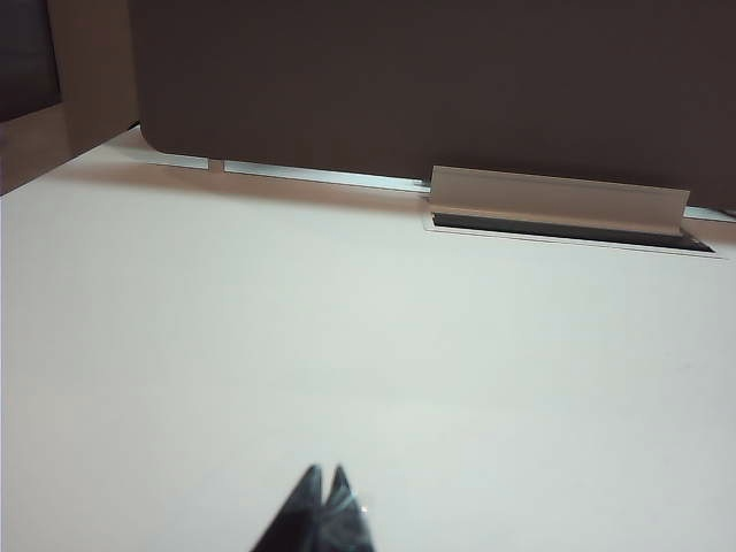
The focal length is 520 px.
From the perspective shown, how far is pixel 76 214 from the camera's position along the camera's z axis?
0.597m

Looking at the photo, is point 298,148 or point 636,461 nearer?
point 636,461

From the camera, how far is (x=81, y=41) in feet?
5.425

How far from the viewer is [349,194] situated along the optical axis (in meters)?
0.760

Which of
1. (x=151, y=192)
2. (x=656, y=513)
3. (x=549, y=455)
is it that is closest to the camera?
(x=656, y=513)

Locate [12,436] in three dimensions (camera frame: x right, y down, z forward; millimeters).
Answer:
(-214, 93, 305)

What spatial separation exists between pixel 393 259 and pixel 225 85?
35.9 cm

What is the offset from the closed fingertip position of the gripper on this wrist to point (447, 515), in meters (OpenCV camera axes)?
(0.048, 0.093, 0.192)

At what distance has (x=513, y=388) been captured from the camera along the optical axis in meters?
0.393

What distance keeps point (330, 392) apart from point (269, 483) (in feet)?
0.283

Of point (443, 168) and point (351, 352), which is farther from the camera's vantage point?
point (443, 168)

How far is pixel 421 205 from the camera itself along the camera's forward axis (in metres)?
0.750

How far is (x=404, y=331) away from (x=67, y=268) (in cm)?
31.7

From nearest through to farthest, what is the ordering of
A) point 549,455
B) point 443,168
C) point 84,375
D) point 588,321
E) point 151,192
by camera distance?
point 549,455 < point 84,375 < point 588,321 < point 151,192 < point 443,168

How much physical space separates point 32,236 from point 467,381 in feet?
1.513

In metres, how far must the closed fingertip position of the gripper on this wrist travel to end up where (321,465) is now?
0.228

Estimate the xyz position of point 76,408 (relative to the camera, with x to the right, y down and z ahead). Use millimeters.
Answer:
(-190, 83, 330)

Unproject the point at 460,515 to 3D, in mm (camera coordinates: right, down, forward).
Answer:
(45, 131, 288)

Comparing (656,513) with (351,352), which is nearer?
(656,513)

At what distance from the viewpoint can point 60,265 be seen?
0.492 m

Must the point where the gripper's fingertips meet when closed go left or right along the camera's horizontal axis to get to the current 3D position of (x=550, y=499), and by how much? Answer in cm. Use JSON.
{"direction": "right", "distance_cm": 10.9}

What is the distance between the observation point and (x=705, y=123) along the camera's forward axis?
730 millimetres

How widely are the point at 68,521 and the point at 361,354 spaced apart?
0.216m

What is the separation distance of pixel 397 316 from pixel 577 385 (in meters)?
0.159

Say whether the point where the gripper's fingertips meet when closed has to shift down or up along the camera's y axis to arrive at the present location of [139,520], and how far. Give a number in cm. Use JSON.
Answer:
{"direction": "down", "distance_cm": 8.5}

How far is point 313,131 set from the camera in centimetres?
74.8

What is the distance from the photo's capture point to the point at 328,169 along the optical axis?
2.550ft
